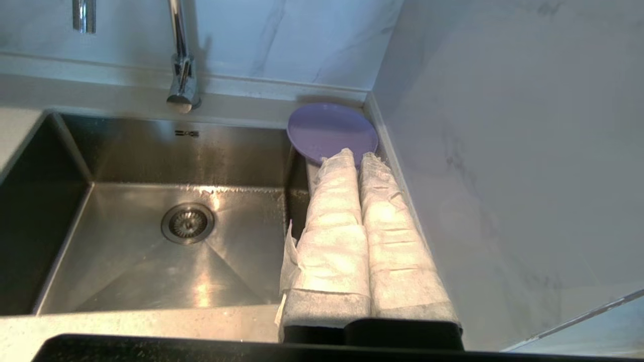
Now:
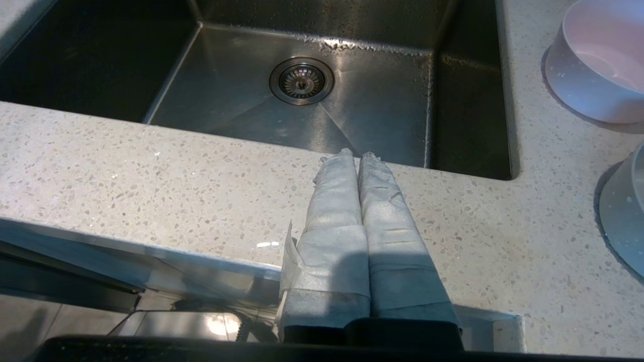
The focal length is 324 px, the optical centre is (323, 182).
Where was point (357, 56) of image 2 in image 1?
[230, 197]
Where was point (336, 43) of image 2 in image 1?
[212, 189]
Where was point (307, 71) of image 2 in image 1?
[191, 214]
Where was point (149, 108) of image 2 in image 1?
[51, 268]
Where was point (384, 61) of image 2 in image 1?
[251, 199]
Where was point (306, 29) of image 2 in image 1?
[187, 181]
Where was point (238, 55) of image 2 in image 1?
[131, 207]
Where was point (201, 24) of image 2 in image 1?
[93, 184]
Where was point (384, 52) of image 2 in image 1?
[249, 192]
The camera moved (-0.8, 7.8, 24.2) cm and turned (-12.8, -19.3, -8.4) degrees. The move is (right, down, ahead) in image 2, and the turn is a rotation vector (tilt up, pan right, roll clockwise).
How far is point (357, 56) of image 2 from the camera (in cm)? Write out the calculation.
In image 1: (230, 197)
Lens distortion: small
With the camera's turn undone = (230, 197) rotated by (12.8, 19.3, 8.4) degrees = (345, 119)
Disparity in y = 119 - 56 = 63 px
Pixels from centre = 119 - 182 = -63 px
Depth = (focal length * move down - pixels from centre * move ahead) / disparity = (324 * 7.8 - (-63) * 24.2) / 63 = (2527.2 - (-1524.6)) / 63 = 4051.8 / 63 = 64.3 cm
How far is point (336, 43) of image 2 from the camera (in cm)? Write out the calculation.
In image 1: (212, 189)
Lens distortion: small
With the camera's turn undone = (212, 189) rotated by (12.8, 19.3, 8.4) degrees = (329, 109)
Disparity in y = 109 - 43 = 66 px
Pixels from centre = 109 - 182 = -73 px
Depth = (focal length * move down - pixels from centre * move ahead) / disparity = (324 * 7.8 - (-73) * 24.2) / 66 = (2527.2 - (-1766.6)) / 66 = 4293.8 / 66 = 65.1 cm
